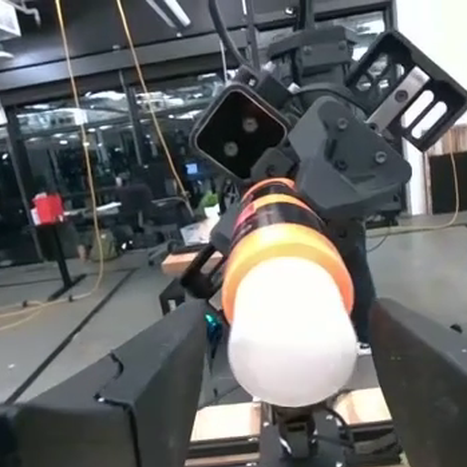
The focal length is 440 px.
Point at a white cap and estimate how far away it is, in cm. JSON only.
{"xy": [292, 343], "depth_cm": 9.1}
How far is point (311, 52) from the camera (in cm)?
28.9
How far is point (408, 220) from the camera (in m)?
5.022
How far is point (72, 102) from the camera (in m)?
4.888
